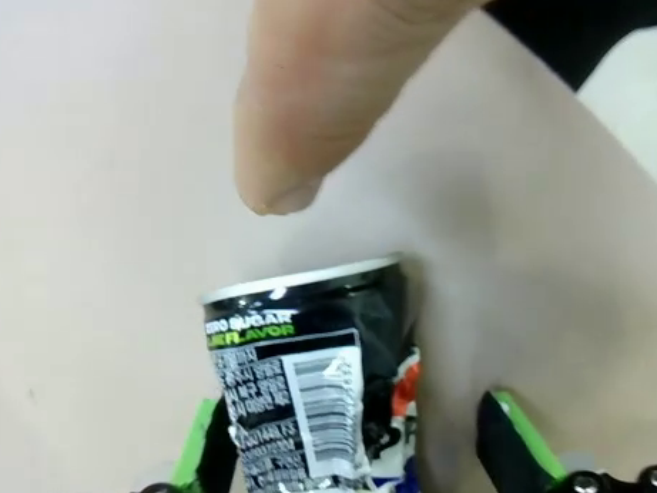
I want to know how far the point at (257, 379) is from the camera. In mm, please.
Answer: 107 mm
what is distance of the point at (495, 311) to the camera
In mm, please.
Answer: 142 mm
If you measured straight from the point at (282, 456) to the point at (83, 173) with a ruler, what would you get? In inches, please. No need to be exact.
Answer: 5 in
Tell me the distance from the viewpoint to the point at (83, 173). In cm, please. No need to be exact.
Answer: 17 cm
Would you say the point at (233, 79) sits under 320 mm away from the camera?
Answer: yep
